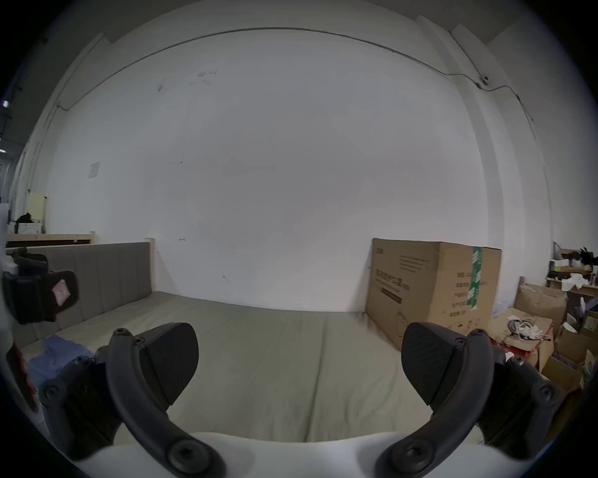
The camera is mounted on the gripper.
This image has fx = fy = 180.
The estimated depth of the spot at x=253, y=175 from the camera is 109 cm.
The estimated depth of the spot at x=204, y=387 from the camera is 37 cm.
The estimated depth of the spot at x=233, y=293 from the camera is 109 cm.
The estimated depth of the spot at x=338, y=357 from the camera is 62 cm.
